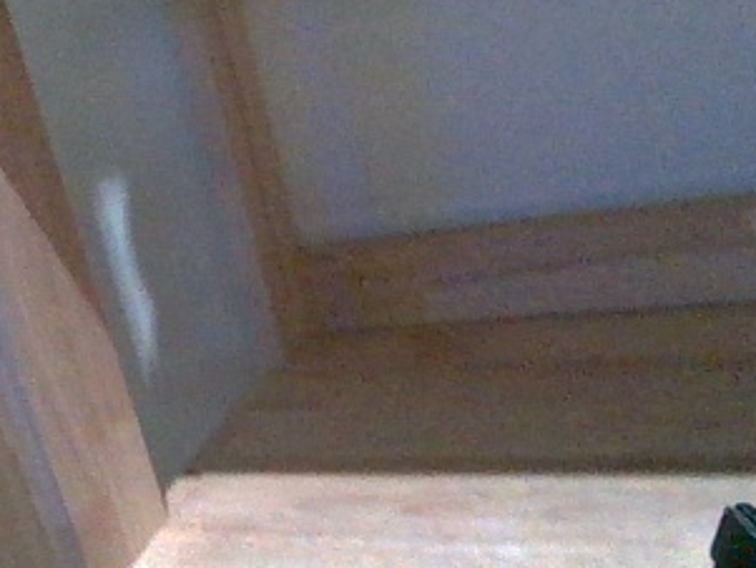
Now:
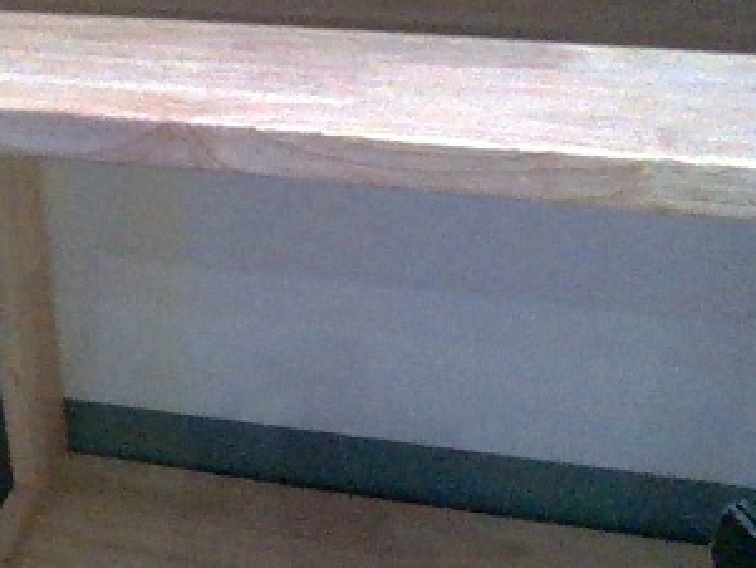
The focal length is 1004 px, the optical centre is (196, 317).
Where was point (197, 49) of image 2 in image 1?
[514, 521]
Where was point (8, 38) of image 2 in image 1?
[345, 518]
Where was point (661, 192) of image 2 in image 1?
out of view
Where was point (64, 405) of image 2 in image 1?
out of view
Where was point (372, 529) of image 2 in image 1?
out of view
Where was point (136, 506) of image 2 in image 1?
out of view
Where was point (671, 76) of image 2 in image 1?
out of view
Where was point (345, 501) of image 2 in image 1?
out of view
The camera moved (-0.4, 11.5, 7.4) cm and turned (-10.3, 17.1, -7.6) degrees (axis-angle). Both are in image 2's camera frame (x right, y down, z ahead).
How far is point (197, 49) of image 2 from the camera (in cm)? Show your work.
In image 1: (514, 521)
Lens distortion: small
Without the rotation = (514, 521) rotated by (10.3, -17.1, 7.6) degrees = (185, 350)
Disparity in y = 350 − 49 = 301 px
Pixels from centre = 350 − 317 = 33 px
Depth = (focal length × move down − pixels from centre × move ahead) / disparity = (1004 × 11.5 − 33 × 7.4) / 301 = (11546 − 244.2) / 301 = 11301.8 / 301 = 37.5 cm
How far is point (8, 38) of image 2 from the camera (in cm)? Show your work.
In image 1: (345, 518)
Lens distortion: small
Without the rotation = (345, 518) rotated by (10.3, -17.1, 7.6) degrees = (28, 332)
Disparity in y = 332 − 38 = 294 px
Pixels from centre = 332 − 317 = 15 px
Depth = (focal length × move down − pixels from centre × move ahead) / disparity = (1004 × 11.5 − 15 × 7.4) / 294 = (11546 − 111) / 294 = 11435 / 294 = 38.9 cm
